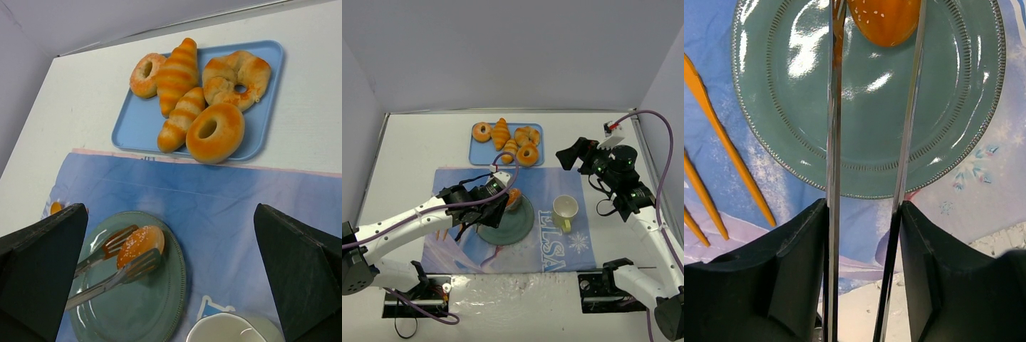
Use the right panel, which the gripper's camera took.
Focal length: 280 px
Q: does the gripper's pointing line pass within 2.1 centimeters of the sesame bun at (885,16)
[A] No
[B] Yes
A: [A] No
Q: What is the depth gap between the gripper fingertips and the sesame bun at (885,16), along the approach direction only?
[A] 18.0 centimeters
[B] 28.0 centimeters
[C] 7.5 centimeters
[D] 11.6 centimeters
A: [D] 11.6 centimeters
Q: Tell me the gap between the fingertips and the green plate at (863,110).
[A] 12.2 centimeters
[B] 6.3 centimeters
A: [A] 12.2 centimeters
